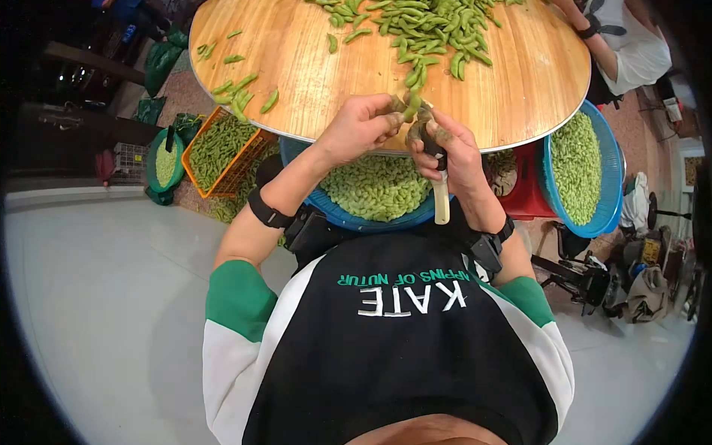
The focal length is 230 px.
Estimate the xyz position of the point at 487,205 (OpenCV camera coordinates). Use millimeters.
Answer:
(178, -22, 277)

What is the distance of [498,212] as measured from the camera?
0.925 feet

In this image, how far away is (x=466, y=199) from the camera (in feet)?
0.939

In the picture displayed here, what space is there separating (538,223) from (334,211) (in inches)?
45.81

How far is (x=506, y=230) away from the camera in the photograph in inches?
11.18

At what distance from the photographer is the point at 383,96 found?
246mm

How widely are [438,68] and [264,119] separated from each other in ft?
0.995

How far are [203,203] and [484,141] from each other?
1.416 metres

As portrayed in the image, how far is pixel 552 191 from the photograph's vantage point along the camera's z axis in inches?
16.46

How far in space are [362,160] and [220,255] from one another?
0.380 meters

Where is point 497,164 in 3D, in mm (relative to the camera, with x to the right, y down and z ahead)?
(712, -290, 982)

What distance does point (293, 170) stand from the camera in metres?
0.264

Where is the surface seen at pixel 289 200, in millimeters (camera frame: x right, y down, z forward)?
(-83, -27, 278)

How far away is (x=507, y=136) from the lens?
11.74 inches

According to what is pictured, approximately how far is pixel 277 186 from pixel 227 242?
110 millimetres

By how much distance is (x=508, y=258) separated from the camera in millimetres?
312

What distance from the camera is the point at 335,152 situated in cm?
24.9
